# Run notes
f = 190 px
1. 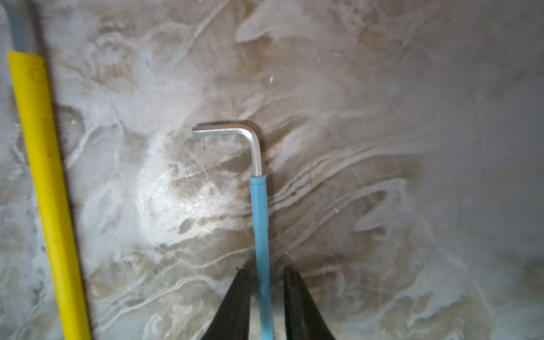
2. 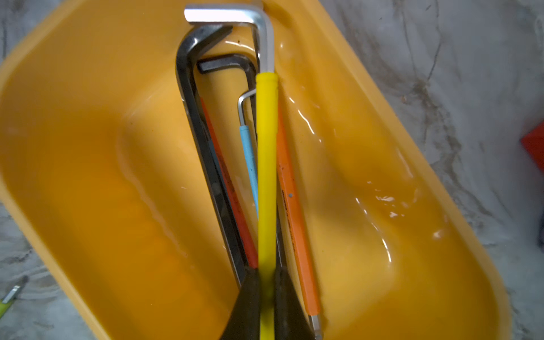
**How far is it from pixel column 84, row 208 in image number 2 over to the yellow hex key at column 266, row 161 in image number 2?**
Around 115 millimeters.

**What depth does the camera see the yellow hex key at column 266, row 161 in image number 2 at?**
Roughly 79 millimeters from the viewpoint.

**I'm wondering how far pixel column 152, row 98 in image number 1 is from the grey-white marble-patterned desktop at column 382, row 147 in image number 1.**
They're about 102 millimeters apart.

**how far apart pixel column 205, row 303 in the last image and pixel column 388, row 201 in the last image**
roughly 147 millimeters

